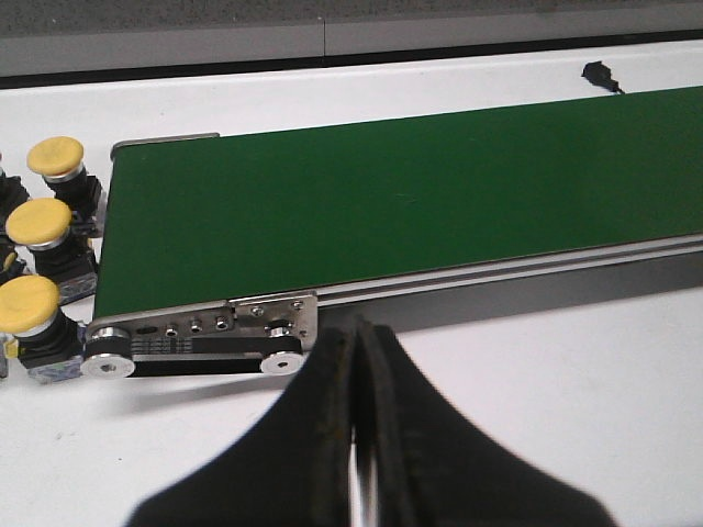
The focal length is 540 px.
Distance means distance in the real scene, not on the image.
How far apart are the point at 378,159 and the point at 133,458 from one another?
10.01 inches

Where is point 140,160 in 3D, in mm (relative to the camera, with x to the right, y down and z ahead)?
(-154, -57, 392)

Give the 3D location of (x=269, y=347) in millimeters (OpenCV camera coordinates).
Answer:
(-50, 65, 325)

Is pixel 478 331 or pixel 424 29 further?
pixel 424 29

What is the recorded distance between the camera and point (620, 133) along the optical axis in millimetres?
424

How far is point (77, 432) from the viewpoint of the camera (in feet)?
1.11

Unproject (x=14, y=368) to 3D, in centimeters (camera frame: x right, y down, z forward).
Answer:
(-22.6, 8.6, 36.3)

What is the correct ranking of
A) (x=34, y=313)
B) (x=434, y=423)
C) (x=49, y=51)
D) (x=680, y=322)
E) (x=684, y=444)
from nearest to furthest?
(x=434, y=423) → (x=34, y=313) → (x=684, y=444) → (x=680, y=322) → (x=49, y=51)

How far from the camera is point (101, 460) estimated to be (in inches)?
12.88

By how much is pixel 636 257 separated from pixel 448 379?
151 mm

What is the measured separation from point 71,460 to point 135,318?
0.10m

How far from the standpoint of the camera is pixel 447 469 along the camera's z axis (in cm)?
6.7

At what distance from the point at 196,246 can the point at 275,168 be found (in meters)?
0.09

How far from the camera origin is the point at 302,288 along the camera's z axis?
0.33 m

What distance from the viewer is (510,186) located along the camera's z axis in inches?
15.12

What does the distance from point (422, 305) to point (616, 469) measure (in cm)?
15.8

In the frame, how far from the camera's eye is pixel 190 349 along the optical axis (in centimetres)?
31.0

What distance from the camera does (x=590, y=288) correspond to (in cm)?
41.3

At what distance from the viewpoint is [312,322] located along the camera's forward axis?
344mm

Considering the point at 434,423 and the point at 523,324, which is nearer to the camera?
the point at 434,423

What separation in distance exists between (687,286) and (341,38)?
15.66 inches

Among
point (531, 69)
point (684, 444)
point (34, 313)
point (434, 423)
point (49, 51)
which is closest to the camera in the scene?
point (434, 423)

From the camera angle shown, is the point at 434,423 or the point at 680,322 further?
the point at 680,322
